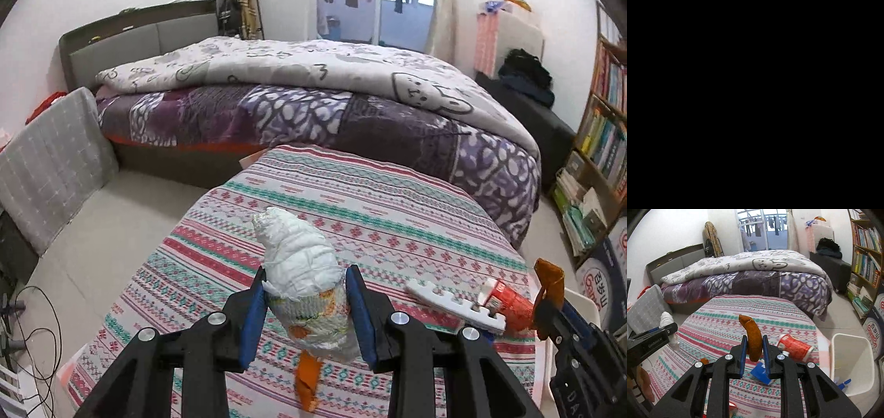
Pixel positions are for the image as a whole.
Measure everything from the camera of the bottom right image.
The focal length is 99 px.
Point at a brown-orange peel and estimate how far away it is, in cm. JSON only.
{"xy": [753, 335], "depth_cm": 10.8}
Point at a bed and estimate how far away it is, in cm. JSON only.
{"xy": [747, 276], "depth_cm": 52.8}
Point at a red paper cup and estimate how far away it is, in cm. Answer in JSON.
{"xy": [794, 347], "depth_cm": 21.6}
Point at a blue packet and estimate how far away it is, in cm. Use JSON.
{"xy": [760, 372], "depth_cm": 20.8}
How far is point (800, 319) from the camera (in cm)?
35.1
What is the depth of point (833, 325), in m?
0.598
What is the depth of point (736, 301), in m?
0.494
